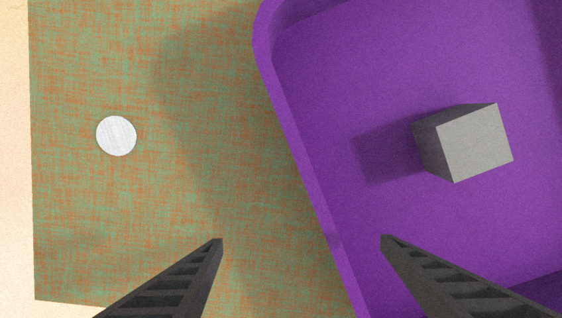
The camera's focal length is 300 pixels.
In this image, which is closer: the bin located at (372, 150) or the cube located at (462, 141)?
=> The cube sits closer.
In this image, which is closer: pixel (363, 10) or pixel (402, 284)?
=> Pixel (363, 10) sits closer.
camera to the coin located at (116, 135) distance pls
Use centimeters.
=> It's 19.1 centimetres away.
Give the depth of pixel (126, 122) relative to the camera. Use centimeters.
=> I'd say 19.0 centimetres.
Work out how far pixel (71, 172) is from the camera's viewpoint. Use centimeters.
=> 19.7 centimetres, roughly.
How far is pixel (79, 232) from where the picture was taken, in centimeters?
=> Maybe 20.4 centimetres.
